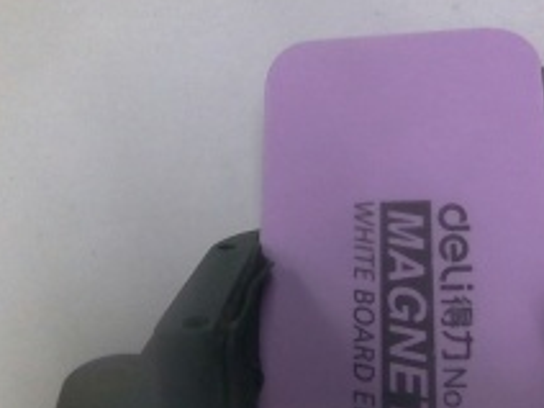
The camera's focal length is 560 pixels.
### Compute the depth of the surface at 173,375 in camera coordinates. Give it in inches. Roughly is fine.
~3 in

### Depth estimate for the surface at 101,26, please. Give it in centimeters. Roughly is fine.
~15 cm

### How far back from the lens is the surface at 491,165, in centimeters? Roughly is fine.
~8 cm

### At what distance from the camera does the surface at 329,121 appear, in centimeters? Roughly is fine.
~9 cm

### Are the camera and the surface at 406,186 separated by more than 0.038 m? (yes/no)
yes

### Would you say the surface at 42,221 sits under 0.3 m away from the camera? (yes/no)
yes

